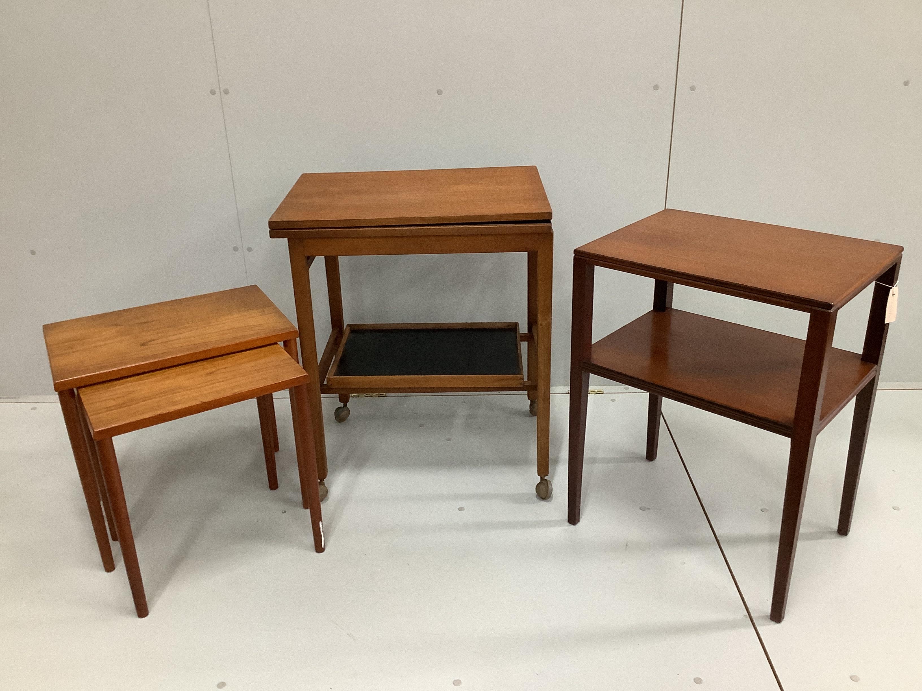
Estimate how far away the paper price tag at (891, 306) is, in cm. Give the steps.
Endpoints: (894, 285), (890, 323)
Actual span ~ 7.7 cm
Span in pixels = sqrt((894 - 890)**2 + (323 - 285)**2) = 38 px
Focal length ~ 730 px
Depth = focal length * actual span / span in pixels = 730 * 7.7 / 38 = 147.9 cm
